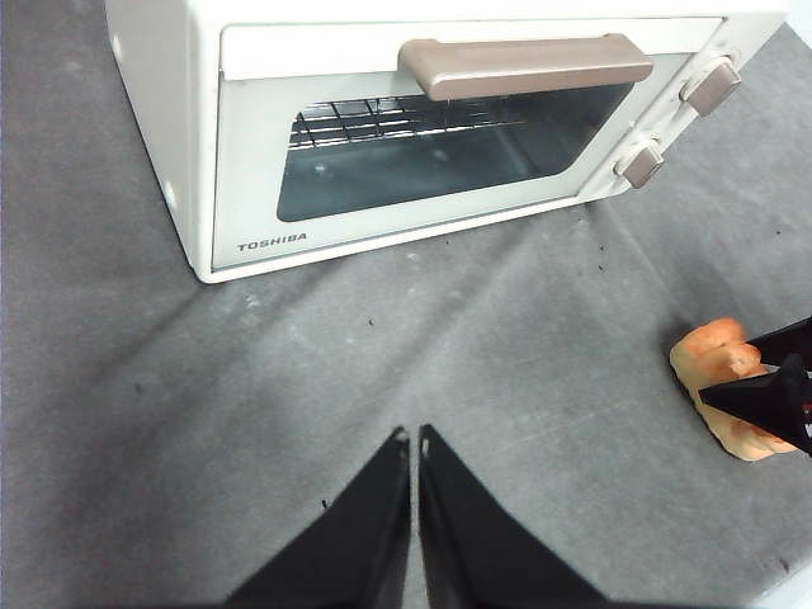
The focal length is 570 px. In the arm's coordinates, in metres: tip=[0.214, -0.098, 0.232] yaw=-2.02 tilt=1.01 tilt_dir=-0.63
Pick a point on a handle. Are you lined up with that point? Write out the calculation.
Handle: at (452, 70)
Spot straight below the gripper: (306, 590)
Error right in the picture ≈ 0.019 m
Error up in the picture ≈ 0.163 m
Picture right, in the arm's axes = (cos(yaw), sin(yaw)) = (cos(-2.02), sin(-2.02)) = (-0.434, -0.901)
Picture up, in the arm's axes = (-sin(yaw), cos(yaw)) = (0.901, -0.434)
Move = error right × picture right + error up × picture up = 0.019 × (-0.434, -0.901) + 0.163 × (0.901, -0.434) = (0.139, -0.088) m
Goal = tip + move = (0.214, -0.098) + (0.139, -0.088) = (0.353, -0.186) m
Length of the move = √(0.139² + (-0.088)²) = 0.165 m
Lined up (within 0.02 m)? 0.165 ≥ 0.02, so no
